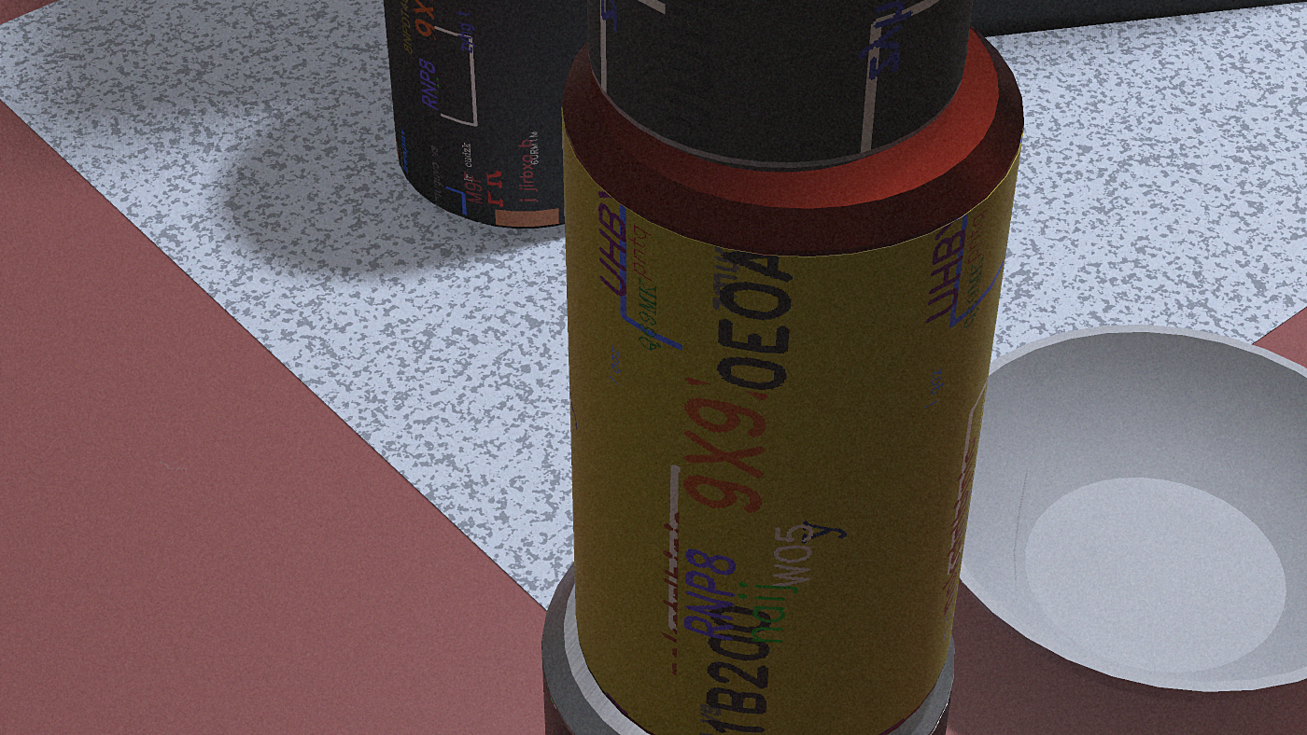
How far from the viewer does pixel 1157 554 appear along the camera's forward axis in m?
0.619

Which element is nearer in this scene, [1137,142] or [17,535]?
[17,535]

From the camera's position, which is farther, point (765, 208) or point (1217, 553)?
point (1217, 553)

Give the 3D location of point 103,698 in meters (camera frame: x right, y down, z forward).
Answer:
(-0.138, 0.083, 0.589)

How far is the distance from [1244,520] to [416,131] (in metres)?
0.266

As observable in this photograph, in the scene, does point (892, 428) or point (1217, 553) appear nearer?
point (892, 428)

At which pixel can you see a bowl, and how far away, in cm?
(1146, 510), 63.1 cm

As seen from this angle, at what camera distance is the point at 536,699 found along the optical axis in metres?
0.589

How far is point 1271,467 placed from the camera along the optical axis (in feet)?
2.069

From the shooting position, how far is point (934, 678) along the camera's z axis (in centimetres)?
40.1

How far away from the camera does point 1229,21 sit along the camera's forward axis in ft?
2.624

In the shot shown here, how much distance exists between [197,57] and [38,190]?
8.0cm

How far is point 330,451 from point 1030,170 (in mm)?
243

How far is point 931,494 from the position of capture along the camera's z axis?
1.177 ft

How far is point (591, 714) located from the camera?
40.5 centimetres

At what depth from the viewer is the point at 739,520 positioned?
13.79 inches

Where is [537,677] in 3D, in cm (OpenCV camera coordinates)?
(-2.9, 7.9, 59.4)

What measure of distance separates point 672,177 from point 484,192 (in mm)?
391
